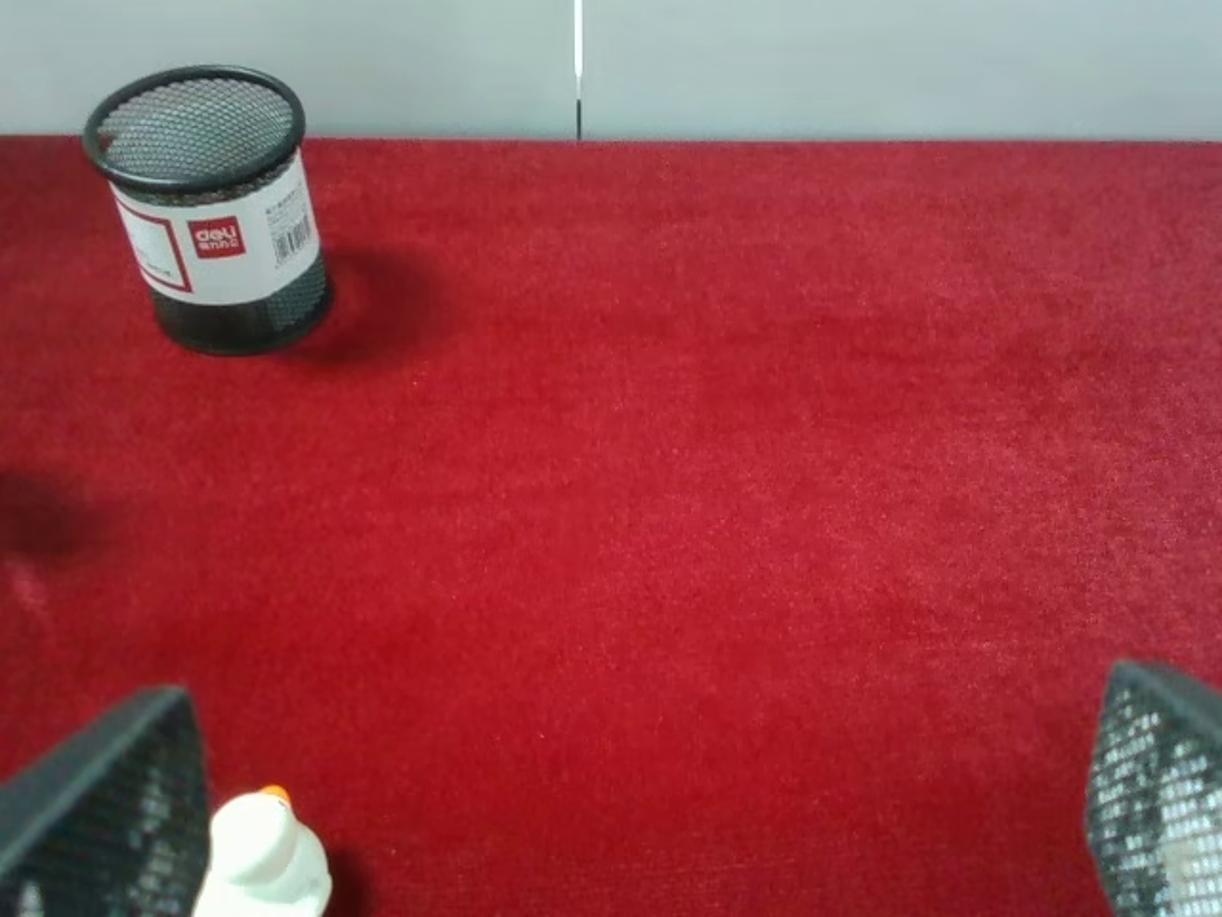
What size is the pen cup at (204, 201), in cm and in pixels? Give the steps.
Physical size ≈ 12.7 cm
Endpoints: (184, 67), (227, 354)
Size in the image = sqrt((227 - 184)^2 + (354 - 67)^2) = 290 px
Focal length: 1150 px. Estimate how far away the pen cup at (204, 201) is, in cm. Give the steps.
Depth = focal length * physical size / size in the image = 1150 * 12.7 / 290 = 50.4 cm
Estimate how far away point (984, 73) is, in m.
0.66
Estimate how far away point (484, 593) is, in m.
0.45
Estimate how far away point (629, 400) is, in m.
0.52
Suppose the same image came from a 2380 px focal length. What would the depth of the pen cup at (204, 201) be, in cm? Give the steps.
Depth = focal length * physical size / size in the image = 2380 * 12.7 / 290 = 104.2 cm
